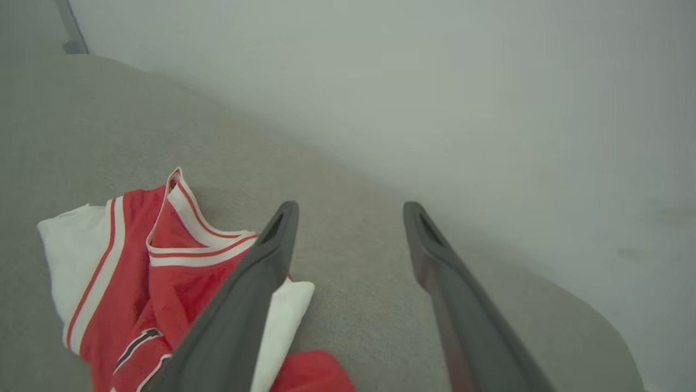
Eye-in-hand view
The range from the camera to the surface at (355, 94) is 47 cm.
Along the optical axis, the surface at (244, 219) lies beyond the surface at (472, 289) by 25 cm.
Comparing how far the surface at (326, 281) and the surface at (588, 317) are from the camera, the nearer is the surface at (326, 281).
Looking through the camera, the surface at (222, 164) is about 38 cm away.
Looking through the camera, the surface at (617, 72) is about 31 cm away.
